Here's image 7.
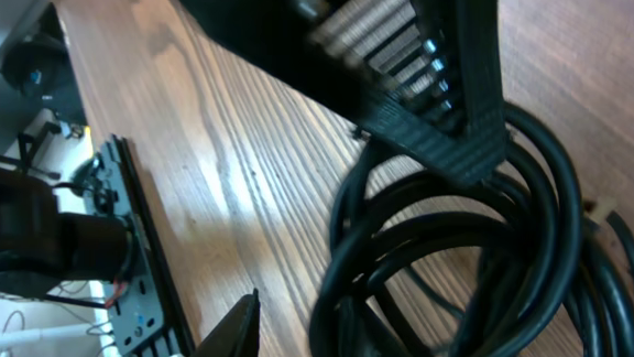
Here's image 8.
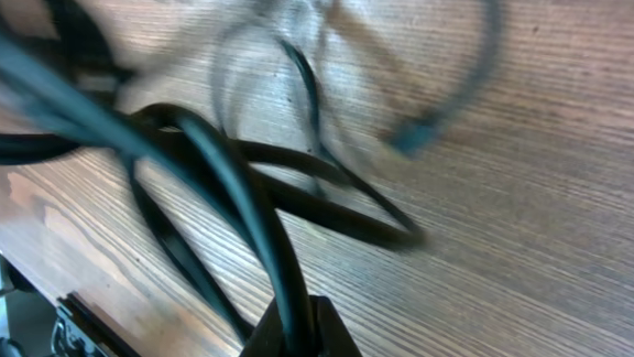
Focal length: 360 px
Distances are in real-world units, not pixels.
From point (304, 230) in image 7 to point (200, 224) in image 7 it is 118 mm.
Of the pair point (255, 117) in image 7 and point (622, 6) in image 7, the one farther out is point (255, 117) in image 7.
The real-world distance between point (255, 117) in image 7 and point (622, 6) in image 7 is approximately 277 mm.
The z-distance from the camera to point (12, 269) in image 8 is 1838 mm.
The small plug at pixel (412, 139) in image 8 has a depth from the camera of 201 mm.
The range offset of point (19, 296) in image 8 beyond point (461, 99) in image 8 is 1883 mm.
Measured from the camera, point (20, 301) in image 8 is 2077 mm away.
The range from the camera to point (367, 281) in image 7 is 135 mm.
